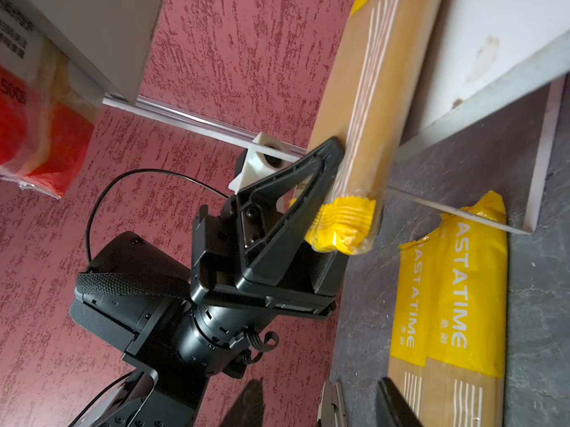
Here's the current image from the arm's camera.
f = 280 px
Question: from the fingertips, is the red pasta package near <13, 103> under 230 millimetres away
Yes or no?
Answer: yes

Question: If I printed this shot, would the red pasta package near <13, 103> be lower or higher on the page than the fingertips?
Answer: In the shot, the red pasta package near <13, 103> appears higher than the fingertips.

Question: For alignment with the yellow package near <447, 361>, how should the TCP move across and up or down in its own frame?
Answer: In the tool frame, pointing the fingers straight at the yellow package near <447, 361> calls for a shift of 124 millimetres to the right and 127 millimetres down.

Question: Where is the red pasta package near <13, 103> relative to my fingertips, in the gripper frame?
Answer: Shift 127 millimetres to the left, 83 millimetres up and 63 millimetres forward.

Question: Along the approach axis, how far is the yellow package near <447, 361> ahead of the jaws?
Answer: About 124 millimetres.

